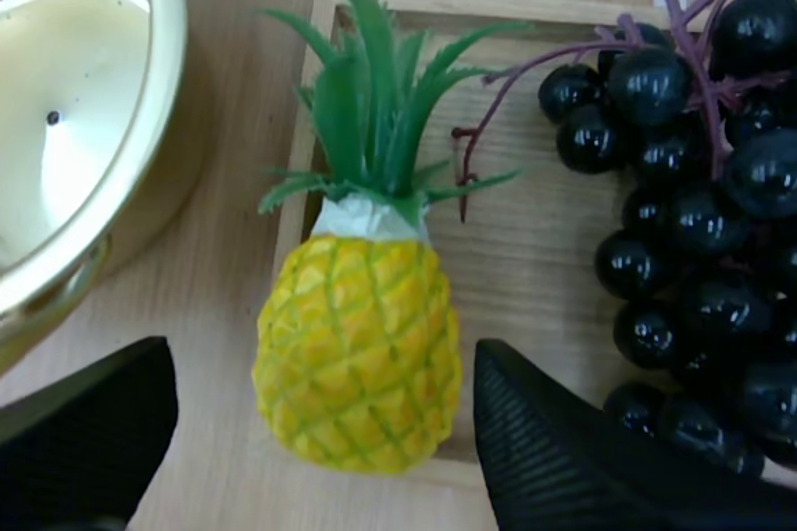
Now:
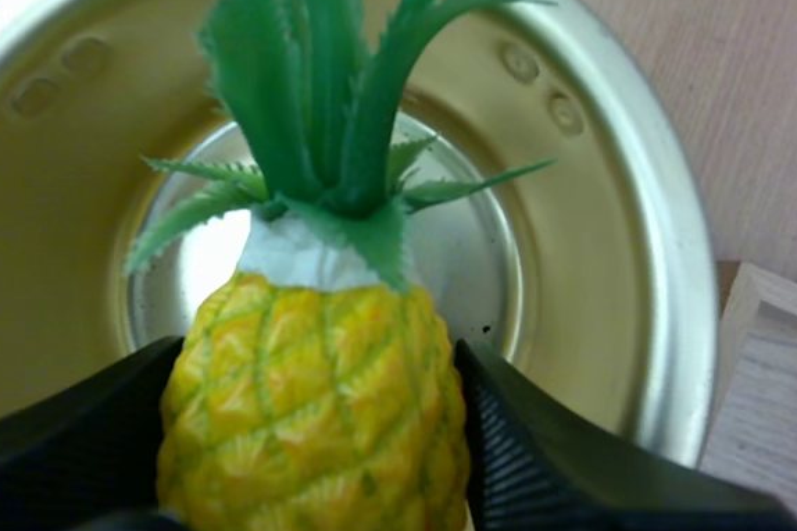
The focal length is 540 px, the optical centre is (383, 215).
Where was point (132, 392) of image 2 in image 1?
on the gripper
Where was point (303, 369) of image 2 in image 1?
moved
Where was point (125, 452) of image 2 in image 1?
on the gripper
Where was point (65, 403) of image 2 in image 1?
on the gripper
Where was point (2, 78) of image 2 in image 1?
out of view
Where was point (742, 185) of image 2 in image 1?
out of view
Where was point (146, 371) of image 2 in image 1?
on the gripper
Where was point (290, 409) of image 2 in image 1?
moved
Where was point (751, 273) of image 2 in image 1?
out of view
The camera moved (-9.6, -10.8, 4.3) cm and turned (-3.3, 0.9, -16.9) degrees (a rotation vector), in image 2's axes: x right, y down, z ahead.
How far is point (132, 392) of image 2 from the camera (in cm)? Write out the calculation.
Match in image 1: it moves with the camera, so can't triangulate
Estimated depth: about 9.5 cm
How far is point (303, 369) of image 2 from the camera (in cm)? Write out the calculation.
Match in image 1: it moved, so can't triangulate
Estimated depth: about 8.4 cm
